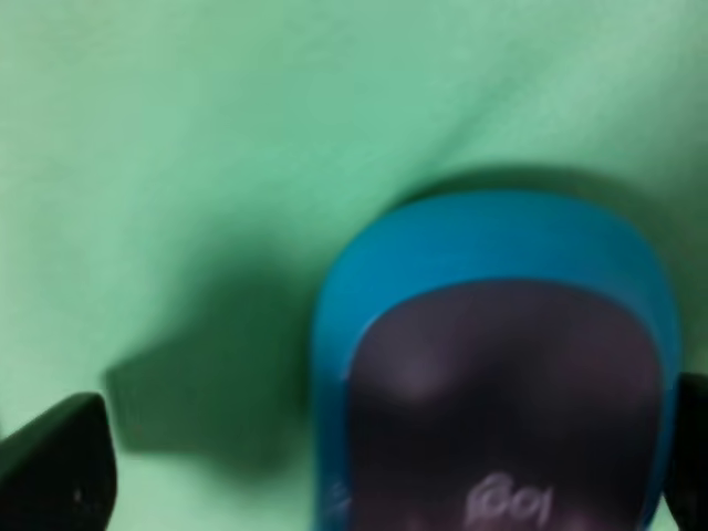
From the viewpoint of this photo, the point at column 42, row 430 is 10 cm away.
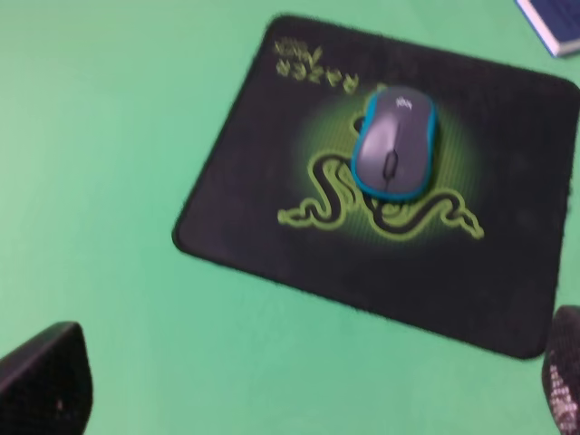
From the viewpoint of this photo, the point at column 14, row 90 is 47 cm away.
